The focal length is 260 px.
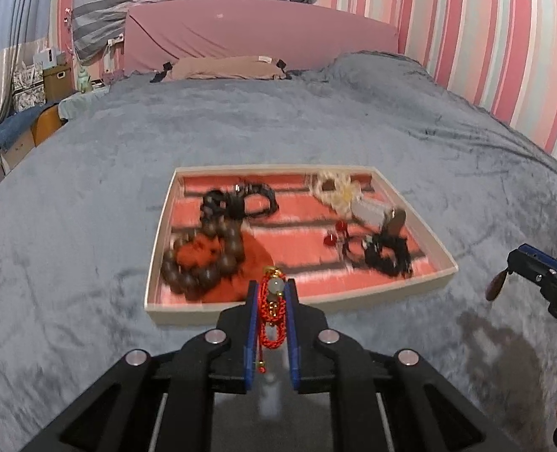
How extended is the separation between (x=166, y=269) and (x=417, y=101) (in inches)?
39.85

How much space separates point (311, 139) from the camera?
1.914ft

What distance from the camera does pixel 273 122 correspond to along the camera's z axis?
0.659 meters

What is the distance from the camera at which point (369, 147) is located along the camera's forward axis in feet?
1.950

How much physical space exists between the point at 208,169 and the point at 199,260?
7.57 inches

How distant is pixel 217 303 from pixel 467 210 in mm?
482

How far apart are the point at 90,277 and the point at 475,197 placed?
696 millimetres

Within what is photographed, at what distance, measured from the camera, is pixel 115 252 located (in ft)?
0.875

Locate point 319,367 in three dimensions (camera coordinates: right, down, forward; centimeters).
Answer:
(1.2, 4.1, 6.6)

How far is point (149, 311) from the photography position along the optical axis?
0.187 metres

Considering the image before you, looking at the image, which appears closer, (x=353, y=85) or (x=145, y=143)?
(x=145, y=143)

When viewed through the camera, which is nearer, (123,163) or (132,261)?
(132,261)

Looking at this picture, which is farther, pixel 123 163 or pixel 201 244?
pixel 123 163

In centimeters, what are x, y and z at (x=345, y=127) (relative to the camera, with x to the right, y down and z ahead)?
(19.5, -28.1, 69.3)

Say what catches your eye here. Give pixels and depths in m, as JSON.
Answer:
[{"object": "grey plush bedspread", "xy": [58, 280], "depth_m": 0.217}]

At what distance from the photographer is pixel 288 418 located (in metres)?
0.159

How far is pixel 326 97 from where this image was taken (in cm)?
100.0

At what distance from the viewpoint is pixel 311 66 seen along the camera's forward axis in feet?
4.993
